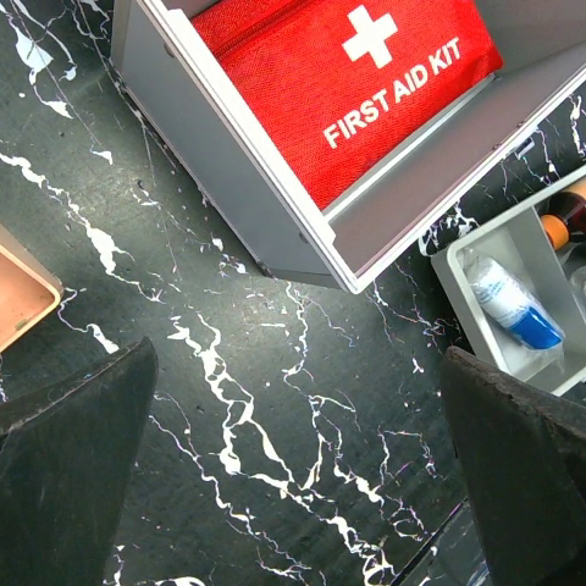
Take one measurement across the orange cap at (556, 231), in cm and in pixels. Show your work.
Real span: about 2.8 cm
Edges: (548, 215), (564, 245)
Apparent span = sqrt((564 - 548)^2 + (245 - 215)^2) = 34 px
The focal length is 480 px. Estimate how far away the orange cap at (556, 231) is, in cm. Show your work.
Distance from the camera = focal length * real span / apparent span = 480 * 2.8 / 34 = 39.5 cm
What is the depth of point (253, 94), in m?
0.283
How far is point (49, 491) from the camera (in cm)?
8.9
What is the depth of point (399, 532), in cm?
38.9
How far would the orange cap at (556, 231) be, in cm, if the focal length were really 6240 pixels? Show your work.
Distance from the camera = focal length * real span / apparent span = 6240 * 2.8 / 34 = 513.9 cm
